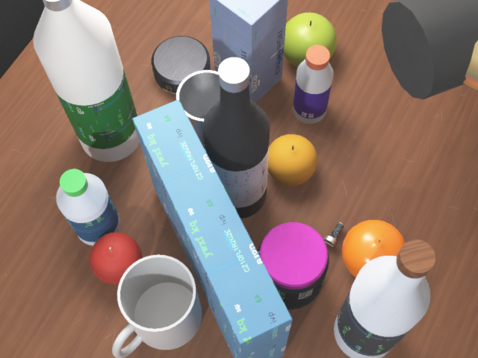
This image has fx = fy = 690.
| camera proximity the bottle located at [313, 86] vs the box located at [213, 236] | box |
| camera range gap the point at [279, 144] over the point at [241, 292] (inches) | 8.8 |
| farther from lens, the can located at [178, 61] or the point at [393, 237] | can located at [178, 61] |
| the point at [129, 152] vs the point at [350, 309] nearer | point at [350, 309] |
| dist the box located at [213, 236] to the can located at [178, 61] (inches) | 14.6 |
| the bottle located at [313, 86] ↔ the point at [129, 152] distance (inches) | 10.7 |
